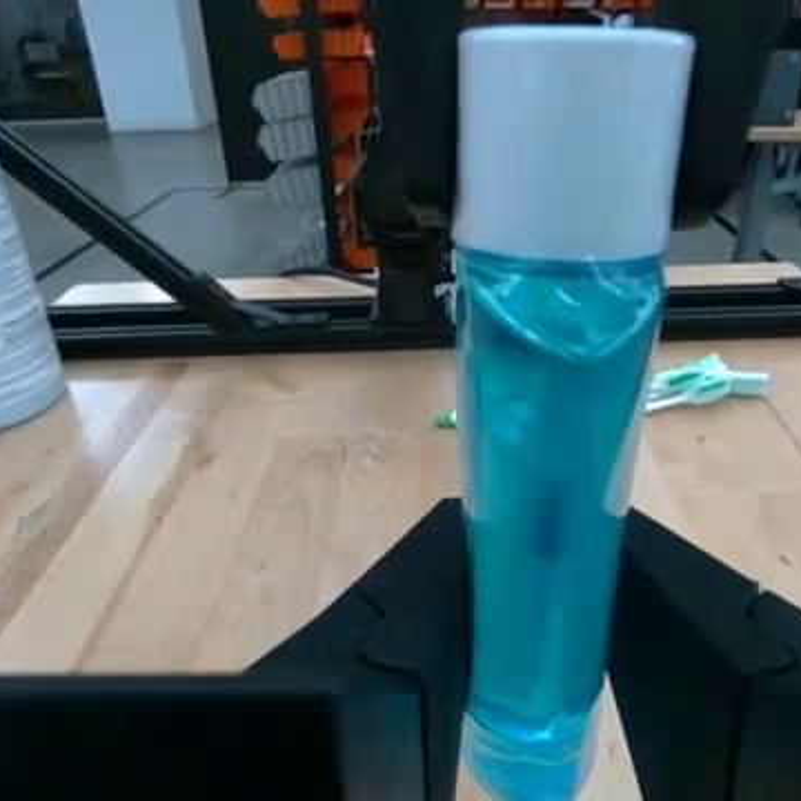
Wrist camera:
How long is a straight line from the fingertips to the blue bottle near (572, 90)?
65 mm
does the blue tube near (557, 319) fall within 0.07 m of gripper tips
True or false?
true
